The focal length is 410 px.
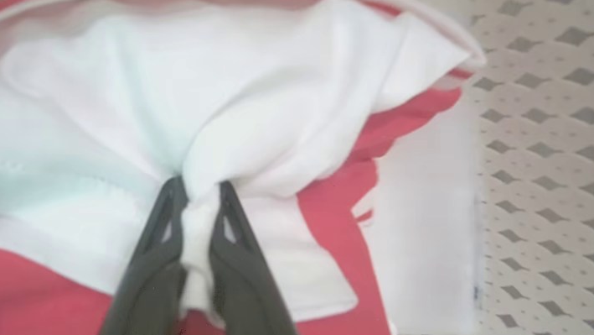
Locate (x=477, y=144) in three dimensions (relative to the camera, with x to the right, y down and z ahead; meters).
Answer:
(0.069, -0.009, 0.175)

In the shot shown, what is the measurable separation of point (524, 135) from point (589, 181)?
2.3cm

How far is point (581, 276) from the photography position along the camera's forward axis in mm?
165

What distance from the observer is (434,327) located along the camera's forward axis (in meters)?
0.22

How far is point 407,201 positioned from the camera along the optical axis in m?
0.20

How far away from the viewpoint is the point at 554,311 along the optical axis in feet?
0.58

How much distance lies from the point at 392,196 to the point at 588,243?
6.7cm

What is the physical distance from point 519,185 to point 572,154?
23 millimetres

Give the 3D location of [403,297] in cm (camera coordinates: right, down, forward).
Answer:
(4.9, 6.2, 21.5)

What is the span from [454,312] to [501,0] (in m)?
0.14

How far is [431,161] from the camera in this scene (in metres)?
0.19

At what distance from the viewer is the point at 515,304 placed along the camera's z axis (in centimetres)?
19.1

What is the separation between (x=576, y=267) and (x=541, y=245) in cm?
1.2

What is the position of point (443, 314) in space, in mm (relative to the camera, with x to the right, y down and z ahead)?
(67, 69, 215)

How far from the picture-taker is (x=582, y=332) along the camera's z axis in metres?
0.17

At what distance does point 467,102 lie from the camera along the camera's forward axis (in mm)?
169

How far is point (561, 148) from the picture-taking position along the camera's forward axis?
154 millimetres

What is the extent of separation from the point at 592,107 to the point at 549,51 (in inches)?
0.84
